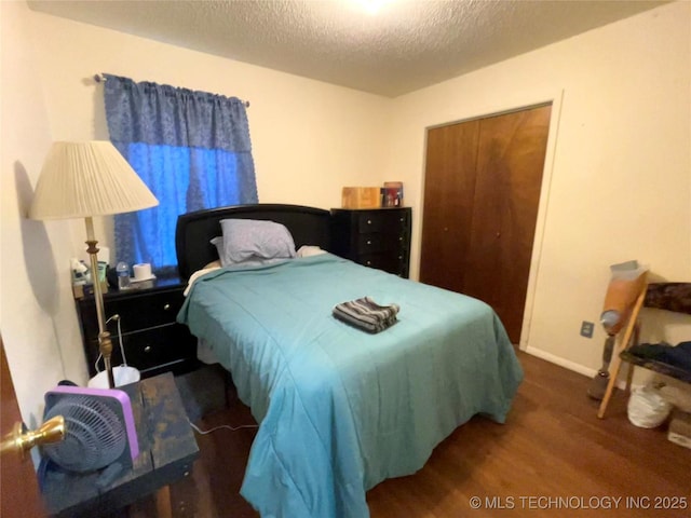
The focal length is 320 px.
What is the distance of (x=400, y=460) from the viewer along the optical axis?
1.32 meters

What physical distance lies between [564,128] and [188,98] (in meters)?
2.70

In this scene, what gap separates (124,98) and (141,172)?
46cm

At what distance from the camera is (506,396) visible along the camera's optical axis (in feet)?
5.85

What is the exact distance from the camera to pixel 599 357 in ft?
7.36

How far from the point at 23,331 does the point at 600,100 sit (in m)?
3.13

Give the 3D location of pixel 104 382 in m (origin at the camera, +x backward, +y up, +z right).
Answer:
(-1.61, -0.63, -1.23)

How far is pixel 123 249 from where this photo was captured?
2.19m

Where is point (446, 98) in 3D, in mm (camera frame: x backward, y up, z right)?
(-2961, 1497, 943)

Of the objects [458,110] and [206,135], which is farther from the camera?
[458,110]

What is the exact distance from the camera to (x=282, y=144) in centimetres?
288

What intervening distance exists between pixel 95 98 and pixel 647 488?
3.70 metres

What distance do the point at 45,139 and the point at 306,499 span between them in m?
2.21

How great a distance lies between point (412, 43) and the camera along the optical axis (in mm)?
2240

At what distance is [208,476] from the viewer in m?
1.48

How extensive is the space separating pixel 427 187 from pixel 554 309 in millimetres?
1602

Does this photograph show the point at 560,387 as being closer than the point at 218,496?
No

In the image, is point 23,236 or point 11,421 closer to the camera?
point 11,421

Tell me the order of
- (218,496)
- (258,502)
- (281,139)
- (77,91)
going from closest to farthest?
(258,502)
(218,496)
(77,91)
(281,139)

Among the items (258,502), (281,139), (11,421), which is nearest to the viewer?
(11,421)

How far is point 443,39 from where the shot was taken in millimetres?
2178

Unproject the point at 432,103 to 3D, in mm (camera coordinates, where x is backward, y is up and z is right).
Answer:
(-3092, 1521, 848)

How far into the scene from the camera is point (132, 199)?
117 cm
